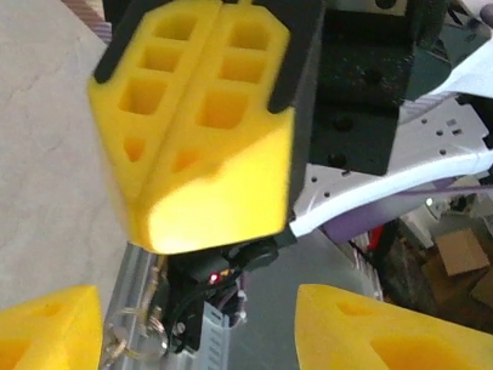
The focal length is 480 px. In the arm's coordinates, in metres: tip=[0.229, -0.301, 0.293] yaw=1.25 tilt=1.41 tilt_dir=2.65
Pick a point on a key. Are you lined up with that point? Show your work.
Key: pixel (126, 333)
Spot straight below the gripper: below the image
Offset right in the image ≈ 0.195 m
Offset up in the image ≈ 0.169 m
Image right, in the arm's axes = (cos(yaw), sin(yaw)) = (cos(1.25), sin(1.25)) = (0.315, 0.949)
Image up, in the arm's axes = (-sin(yaw), cos(yaw)) = (-0.949, 0.315)
Move = offset right · image right + offset up · image up = 0.195 · (0.315, 0.949) + 0.169 · (-0.949, 0.315) = (-0.099, 0.238) m
Target = tip + move = (0.229, -0.301) + (-0.099, 0.238) = (0.130, -0.063) m
Distance to move = √((-0.099)² + 0.238²) = 0.258 m
Lined up (within 0.02 m)? 0.258 ≥ 0.02, so no
